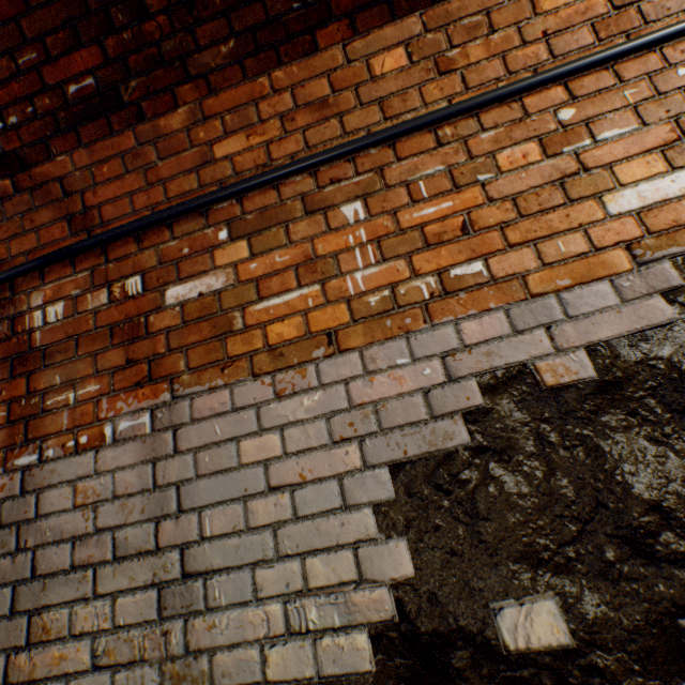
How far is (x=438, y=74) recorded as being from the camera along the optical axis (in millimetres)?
1301

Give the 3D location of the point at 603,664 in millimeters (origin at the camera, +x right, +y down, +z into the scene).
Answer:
(598, 738, 786)

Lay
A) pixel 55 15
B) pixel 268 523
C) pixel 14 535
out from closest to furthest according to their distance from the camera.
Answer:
1. pixel 268 523
2. pixel 14 535
3. pixel 55 15

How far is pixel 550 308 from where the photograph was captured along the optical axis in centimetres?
105

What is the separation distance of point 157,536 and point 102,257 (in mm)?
1122

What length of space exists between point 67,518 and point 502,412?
1.47 meters

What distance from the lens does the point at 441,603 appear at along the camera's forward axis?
88 cm

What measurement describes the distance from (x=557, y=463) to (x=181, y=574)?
1.14 metres

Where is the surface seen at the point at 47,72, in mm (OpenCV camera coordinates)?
(-1275, -1169, 1481)

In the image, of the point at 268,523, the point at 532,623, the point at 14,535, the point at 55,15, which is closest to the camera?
the point at 532,623

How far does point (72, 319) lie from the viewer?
1407mm

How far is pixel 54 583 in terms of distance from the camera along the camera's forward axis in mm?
1117

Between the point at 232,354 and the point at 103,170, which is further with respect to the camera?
the point at 103,170

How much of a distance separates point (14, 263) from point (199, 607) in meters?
1.62

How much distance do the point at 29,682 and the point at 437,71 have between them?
8.08 feet

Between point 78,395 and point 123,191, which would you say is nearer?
point 78,395

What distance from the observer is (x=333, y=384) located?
3.67ft

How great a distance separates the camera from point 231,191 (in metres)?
1.32

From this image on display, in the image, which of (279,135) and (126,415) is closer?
(126,415)

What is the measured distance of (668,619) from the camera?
0.79 m

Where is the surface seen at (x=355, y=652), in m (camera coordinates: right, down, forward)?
(0.03, 0.79, 0.87)

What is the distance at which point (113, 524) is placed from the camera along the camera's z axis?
113 centimetres

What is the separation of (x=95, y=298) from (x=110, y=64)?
100cm
